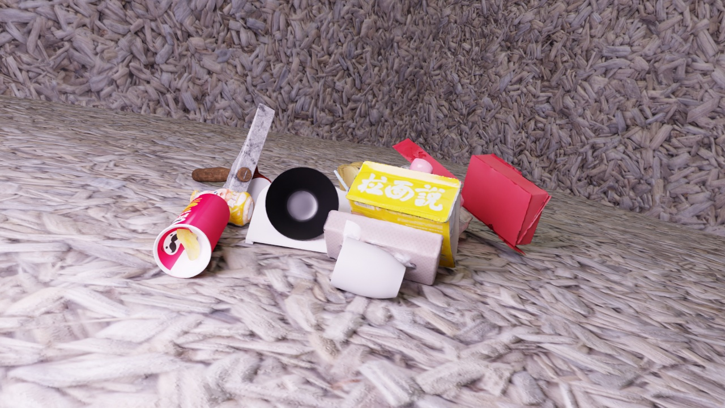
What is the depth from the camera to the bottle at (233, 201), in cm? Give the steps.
Edges: (192, 192), (252, 212)
Physical span parallel to the image plane ≈ 11.4 cm
Apparent span = √((252 - 192)² + (212 - 192)²) = 63 px
Focal length ≈ 520 px
Depth = focal length · physical span / apparent span = 520 · 11.4 / 63 = 94.1 cm
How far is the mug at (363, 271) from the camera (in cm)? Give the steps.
Edges: (336, 260), (402, 282)
Physical span parallel to the image plane ≈ 9.7 cm
Apparent span = √((402 - 336)² + (282 - 260)²) = 70 px
Depth = focal length · physical span / apparent span = 520 · 9.7 / 70 = 72.1 cm
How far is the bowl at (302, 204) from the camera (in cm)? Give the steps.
Edges: (265, 203), (339, 203)
Physical span parallel to the image plane ≈ 12.7 cm
Apparent span = 339 - 265 = 74 px
Depth = focal length · physical span / apparent span = 520 · 12.7 / 74 = 89.2 cm
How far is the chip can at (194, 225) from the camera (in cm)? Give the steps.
Edges: (227, 203), (161, 269)
Physical span parallel to the image plane ≈ 13.5 cm
Apparent span = √((227 - 161)² + (269 - 203)²) = 93 px
Depth = focal length · physical span / apparent span = 520 · 13.5 / 93 = 75.5 cm
